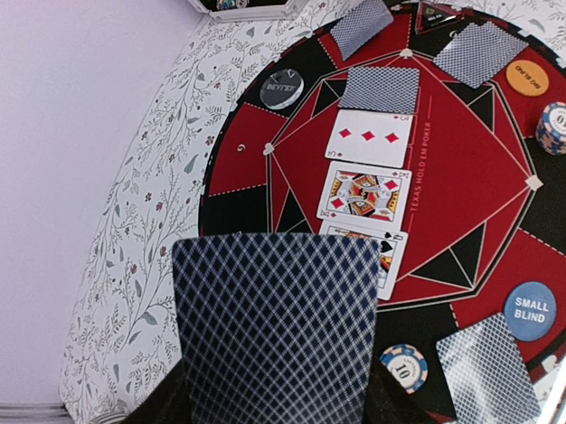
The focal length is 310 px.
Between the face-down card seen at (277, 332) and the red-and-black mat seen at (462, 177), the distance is 0.246 m.
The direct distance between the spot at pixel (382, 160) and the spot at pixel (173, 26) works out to 0.537 m.
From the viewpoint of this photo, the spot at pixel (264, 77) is 0.408 m away.
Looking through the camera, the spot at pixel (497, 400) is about 0.173 m away.
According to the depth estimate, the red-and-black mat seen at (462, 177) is 0.245 m from the camera.
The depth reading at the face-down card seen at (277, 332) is 0.071 m.
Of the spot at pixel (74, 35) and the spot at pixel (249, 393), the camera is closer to the spot at pixel (249, 393).
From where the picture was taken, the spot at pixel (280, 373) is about 0.071 m away.
